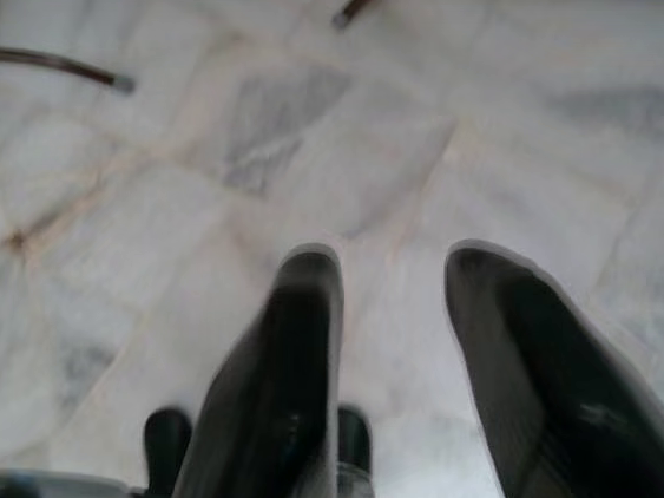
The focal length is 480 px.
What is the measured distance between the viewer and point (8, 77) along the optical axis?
87.2cm

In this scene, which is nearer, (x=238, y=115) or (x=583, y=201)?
(x=583, y=201)

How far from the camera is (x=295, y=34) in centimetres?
81.9

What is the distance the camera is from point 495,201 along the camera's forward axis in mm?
682

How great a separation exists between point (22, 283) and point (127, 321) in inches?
7.76

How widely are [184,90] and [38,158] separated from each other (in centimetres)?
27.9

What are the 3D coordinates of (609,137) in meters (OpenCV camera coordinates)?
(0.420, -0.169, 0.707)

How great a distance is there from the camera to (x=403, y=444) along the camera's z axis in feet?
2.031

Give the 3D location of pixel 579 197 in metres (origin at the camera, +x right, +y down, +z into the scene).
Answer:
(0.355, -0.073, 0.671)

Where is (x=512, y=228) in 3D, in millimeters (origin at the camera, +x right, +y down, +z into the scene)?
(256, -29, 669)

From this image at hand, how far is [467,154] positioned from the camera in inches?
27.92

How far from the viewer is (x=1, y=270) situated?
77.5 cm

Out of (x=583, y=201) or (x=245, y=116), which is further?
(x=245, y=116)

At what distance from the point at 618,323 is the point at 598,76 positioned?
16.56 inches

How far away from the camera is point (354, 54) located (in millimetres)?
790

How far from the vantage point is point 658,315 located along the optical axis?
2.036 ft

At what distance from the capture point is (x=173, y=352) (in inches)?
27.27

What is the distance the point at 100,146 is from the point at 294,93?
0.343m

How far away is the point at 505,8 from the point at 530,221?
415 millimetres

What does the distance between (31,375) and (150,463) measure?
241 mm

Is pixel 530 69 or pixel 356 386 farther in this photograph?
pixel 530 69
